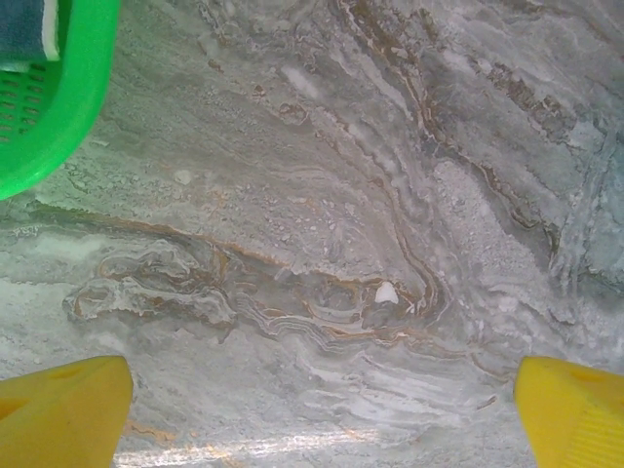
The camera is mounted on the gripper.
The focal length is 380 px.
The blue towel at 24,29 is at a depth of 0.195 metres.
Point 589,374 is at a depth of 0.081 metres.
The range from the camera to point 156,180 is 0.252 metres.
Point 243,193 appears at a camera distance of 0.273 metres.
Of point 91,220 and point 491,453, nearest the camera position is point 91,220.
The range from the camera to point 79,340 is 0.234 metres.
